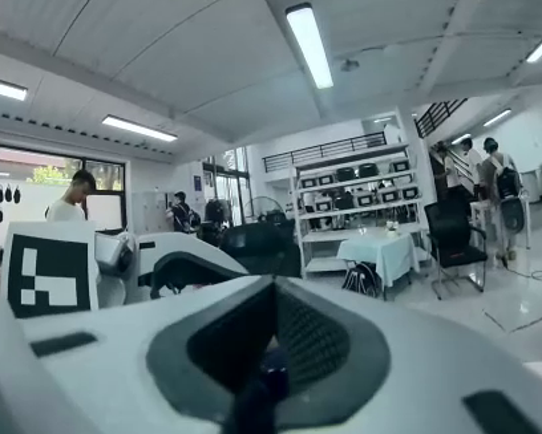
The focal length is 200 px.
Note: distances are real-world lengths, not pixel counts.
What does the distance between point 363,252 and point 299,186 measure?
1.528m

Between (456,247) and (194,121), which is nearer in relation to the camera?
(456,247)

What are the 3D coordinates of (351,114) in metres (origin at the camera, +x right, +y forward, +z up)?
(1.415, 3.046, 1.753)

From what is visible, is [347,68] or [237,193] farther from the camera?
[237,193]

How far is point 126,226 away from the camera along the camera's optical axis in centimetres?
378.5

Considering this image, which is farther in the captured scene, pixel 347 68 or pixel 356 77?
pixel 356 77

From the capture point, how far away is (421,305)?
5.593 feet

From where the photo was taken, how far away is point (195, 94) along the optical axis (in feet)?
7.615

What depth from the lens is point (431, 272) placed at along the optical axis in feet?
7.325

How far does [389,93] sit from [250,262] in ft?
11.700

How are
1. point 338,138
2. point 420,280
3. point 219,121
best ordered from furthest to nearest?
point 338,138, point 219,121, point 420,280

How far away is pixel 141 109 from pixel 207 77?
1052mm

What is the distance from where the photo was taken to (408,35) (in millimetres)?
1379

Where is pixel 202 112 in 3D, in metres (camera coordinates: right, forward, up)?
(-1.109, 2.818, 1.635)

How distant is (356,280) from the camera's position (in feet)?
6.881

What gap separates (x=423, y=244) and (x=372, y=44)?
3.005m

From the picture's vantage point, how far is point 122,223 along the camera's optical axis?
3.841 meters

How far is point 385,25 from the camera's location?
1.295 meters

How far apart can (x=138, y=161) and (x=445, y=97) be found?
611.8 centimetres

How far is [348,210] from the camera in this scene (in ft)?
9.527

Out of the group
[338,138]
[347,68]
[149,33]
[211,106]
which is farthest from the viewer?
[338,138]

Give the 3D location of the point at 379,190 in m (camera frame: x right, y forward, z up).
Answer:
(1.613, 2.745, 0.357)

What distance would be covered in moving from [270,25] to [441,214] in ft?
8.557
